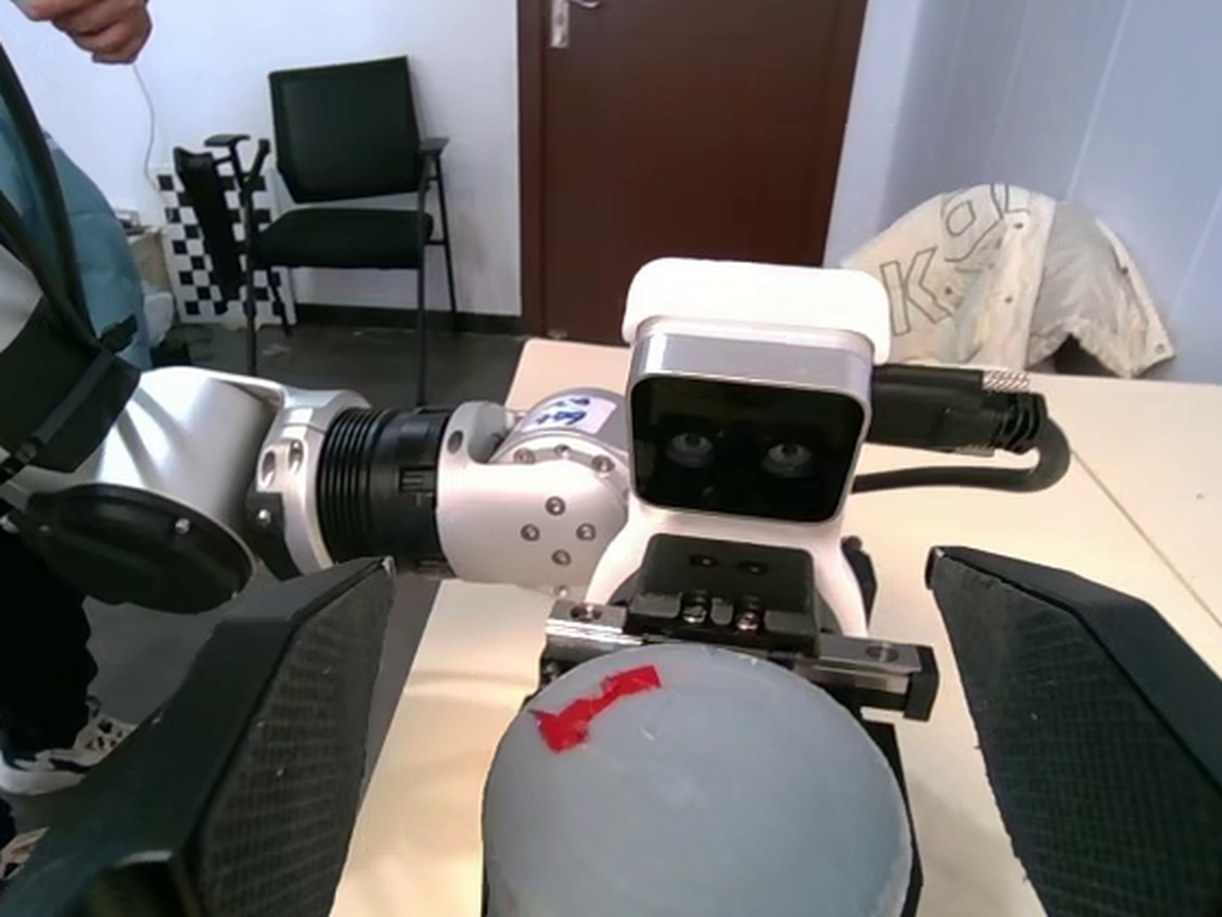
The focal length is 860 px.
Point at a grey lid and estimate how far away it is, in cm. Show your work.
Pixel: (696, 861)
Edges: (486, 835), (906, 835)
Apparent size = 906 - 486 = 420 px
True size ≈ 4.3 cm
Distance from the camera = focal length * true size / apparent size = 860 * 4.3 / 420 = 8.8 cm
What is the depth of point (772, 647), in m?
0.15
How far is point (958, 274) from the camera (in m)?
1.38
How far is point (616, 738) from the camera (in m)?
0.09
